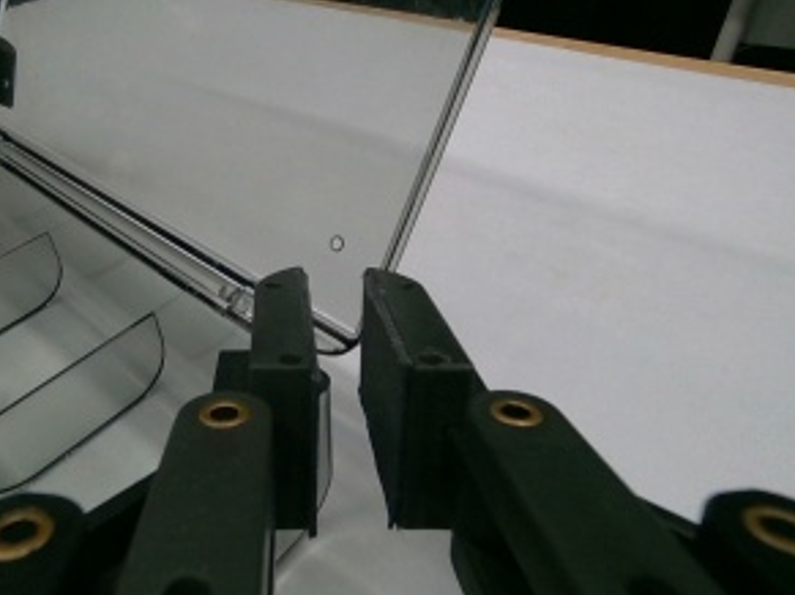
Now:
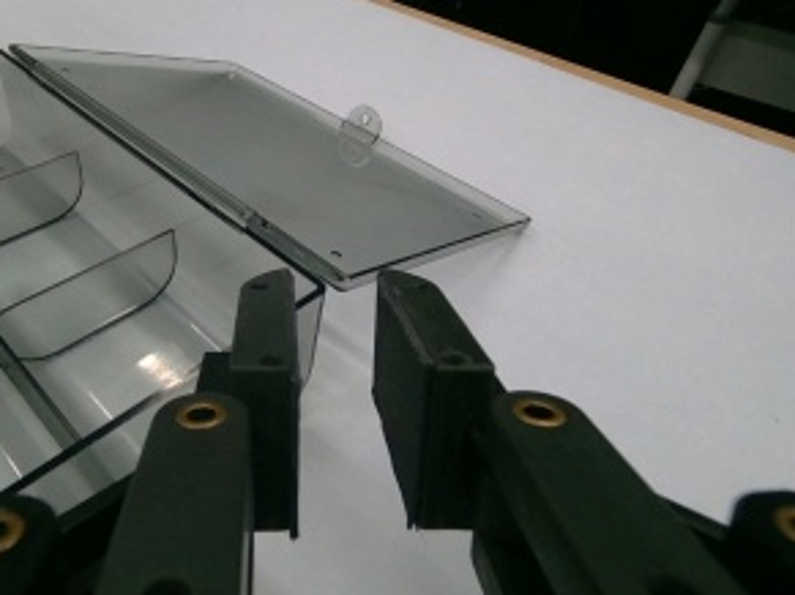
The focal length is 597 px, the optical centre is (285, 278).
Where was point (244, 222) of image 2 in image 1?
[224, 300]
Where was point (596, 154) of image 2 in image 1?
[650, 142]
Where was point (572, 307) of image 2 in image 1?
[653, 337]
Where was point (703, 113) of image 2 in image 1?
[767, 75]
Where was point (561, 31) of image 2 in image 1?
[582, 13]
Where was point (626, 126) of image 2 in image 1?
[680, 105]
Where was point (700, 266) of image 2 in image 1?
out of view
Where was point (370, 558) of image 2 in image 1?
out of view
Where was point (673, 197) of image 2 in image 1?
[754, 181]
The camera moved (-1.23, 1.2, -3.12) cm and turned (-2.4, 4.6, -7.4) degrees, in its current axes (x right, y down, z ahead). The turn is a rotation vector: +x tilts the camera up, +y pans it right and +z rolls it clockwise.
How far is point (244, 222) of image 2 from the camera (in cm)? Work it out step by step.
Match in image 1: (224, 300)
Lens distortion: small
Without the rotation = (224, 300) rotated by (2.4, -4.6, 7.4) degrees = (174, 264)
Disparity in x = 174 − 244 = -70 px
Pixels from centre = 174 − 285 = -111 px
Depth = (focal length × move right − pixels from centre × move ahead) ÷ disparity = (597 × (-1.23) − (-111) × (-3.12)) ÷ (-70) = (-734.31 − 346.32) ÷ (-70) = -1080.63 ÷ (-70) = 15.4 cm
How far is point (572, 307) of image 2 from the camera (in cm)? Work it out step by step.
Match in image 1: (653, 337)
Lens distortion: small
Without the rotation = (653, 337) rotated by (2.4, -4.6, 7.4) degrees = (580, 351)
Disparity in y = 351 − 307 = 44 px
Pixels from centre = 351 − 278 = 73 px
Depth = (focal length × move down − pixels from centre × move ahead) ÷ disparity = (597 × 1.2 − 73 × (-3.12)) ÷ 44 = (716.4 − (-227.76)) ÷ 44 = 944.16 ÷ 44 = 21.5 cm
